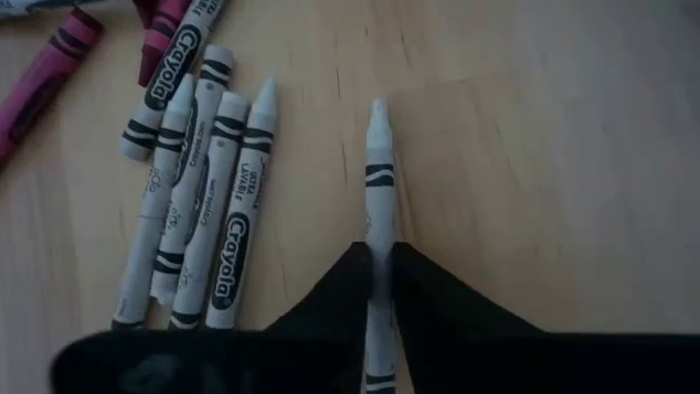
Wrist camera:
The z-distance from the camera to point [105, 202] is 11.2 cm.
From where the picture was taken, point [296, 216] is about 10.7 cm away.
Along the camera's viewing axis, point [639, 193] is 10.1 cm out.
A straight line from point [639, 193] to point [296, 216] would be 9.9 cm long.
